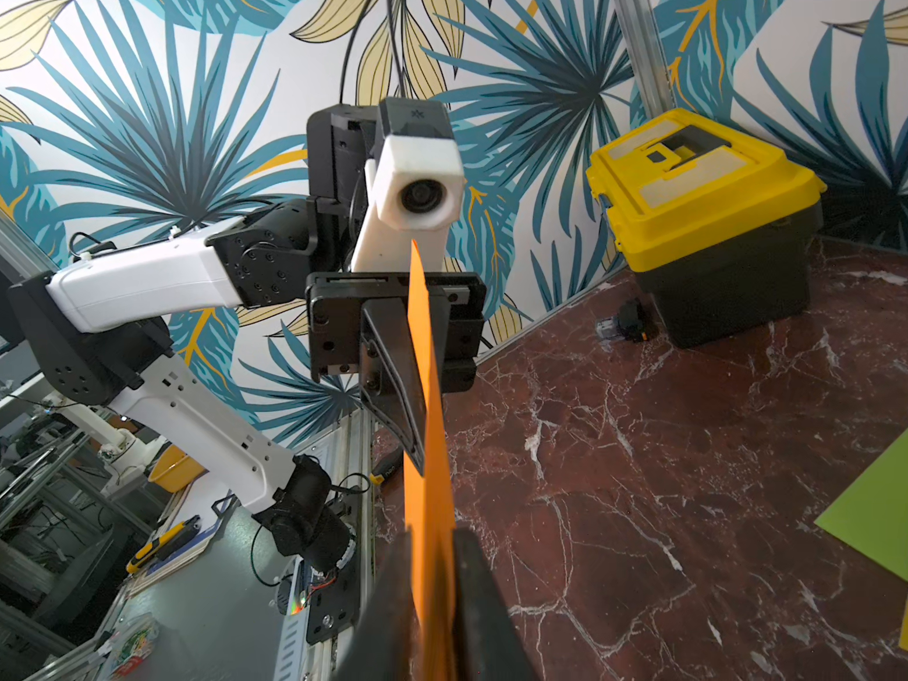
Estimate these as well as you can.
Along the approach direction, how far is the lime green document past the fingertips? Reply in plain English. To be level with the lime green document, the gripper must still advance 14.3 cm.
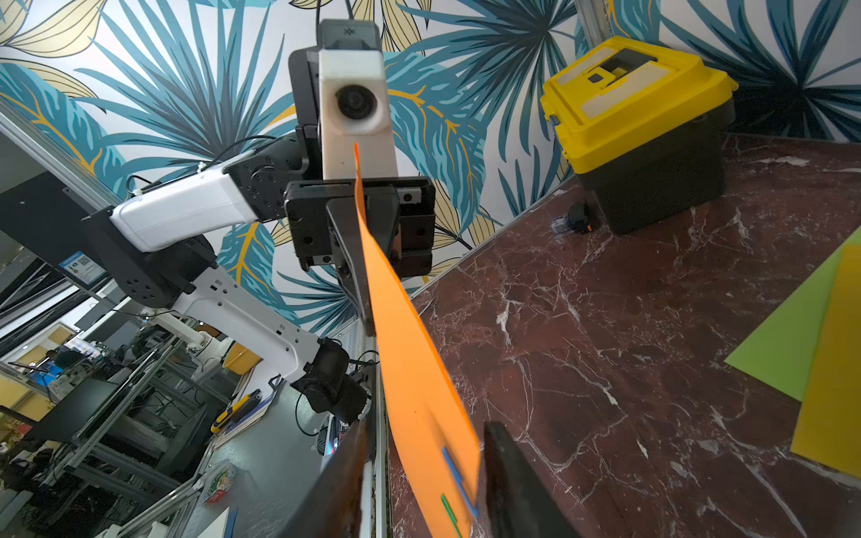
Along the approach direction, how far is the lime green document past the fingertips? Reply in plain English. To be level with the lime green document, the gripper must still advance 15.3 cm.
